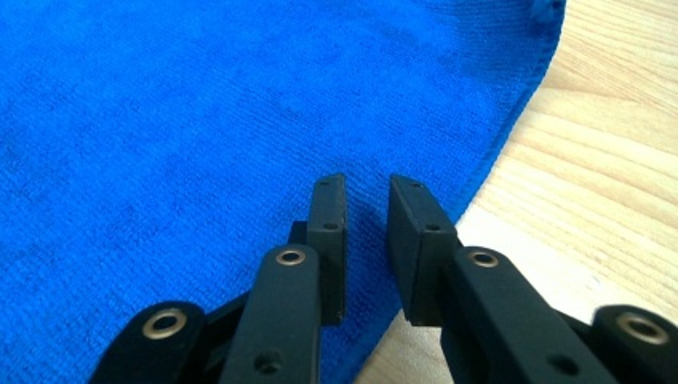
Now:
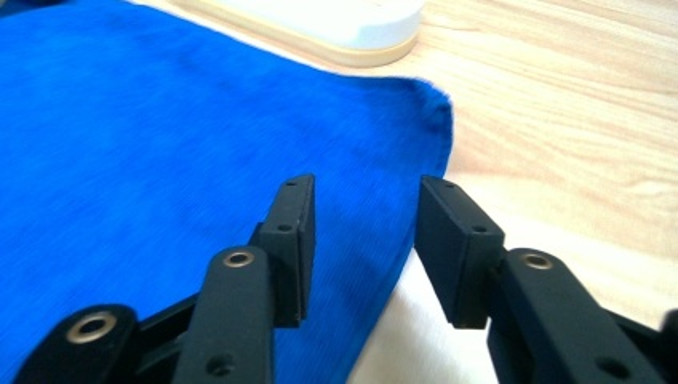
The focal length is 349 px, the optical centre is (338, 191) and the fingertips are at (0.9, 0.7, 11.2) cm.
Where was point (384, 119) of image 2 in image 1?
[477, 27]
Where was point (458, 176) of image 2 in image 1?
[545, 92]
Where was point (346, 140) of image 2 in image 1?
[433, 47]
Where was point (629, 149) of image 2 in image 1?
out of view
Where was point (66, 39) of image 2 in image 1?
out of view
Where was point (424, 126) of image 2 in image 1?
[527, 30]
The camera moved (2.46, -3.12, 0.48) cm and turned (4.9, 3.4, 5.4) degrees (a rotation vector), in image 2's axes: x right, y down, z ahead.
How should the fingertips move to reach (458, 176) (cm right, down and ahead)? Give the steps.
Match in image 1: (545, 92)
Lens distortion: small
Without the rotation = (545, 92) rotated by (-4.9, -3.4, -5.4) degrees = (506, 109)
Parallax in y = 109 − 176 = -67 px
Pixels from centre = 109 − 191 = -82 px
Depth = (focal length × move down − pixels from centre × move ahead) / parallax = (349 × (-3.12) − (-82) × 0.48) / (-67) = (-1088.88 − (-39.36)) / (-67) = -1049.52 / (-67) = 15.7 cm
Right of the camera = (x − centre x) × depth / focal length = (458 − 338) × 15.7 / 349 = 5.4 cm
Down from the camera = (y − centre y) × depth / focal length = (176 − 191) × 15.7 / 349 = -0.7 cm
Offset = (right, down, depth) − fingertips = (5.4, -0.7, 15.7) − (0.9, 0.7, 11.2) = (4.5, -1.4, 4.5) cm
Between the fingers? no
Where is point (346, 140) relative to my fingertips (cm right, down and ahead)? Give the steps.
Match in image 1: (433, 47)
Lens distortion: small
Without the rotation = (433, 47) rotated by (-4.9, -3.4, -5.4) degrees = (397, 75)
Parallax in y = 75 − 140 = -65 px
Pixels from centre = 75 − 191 = -116 px
Depth = (focal length × move down − pixels from centre × move ahead) / parallax = (349 × (-3.12) − (-116) × 0.48) / (-65) = (-1088.88 − (-55.68)) / (-65) = -1033.2 / (-65) = 15.9 cm
Right of the camera = (x − centre x) × depth / focal length = (346 − 338) × 15.9 / 349 = 0.4 cm
Down from the camera = (y − centre y) × depth / focal length = (140 − 191) × 15.9 / 349 = -2.3 cm
Offset = (right, down, depth) − fingertips = (0.4, -2.3, 15.9) − (0.9, 0.7, 11.2) = (-0.5, -3.0, 4.7) cm
Between the fingers? no
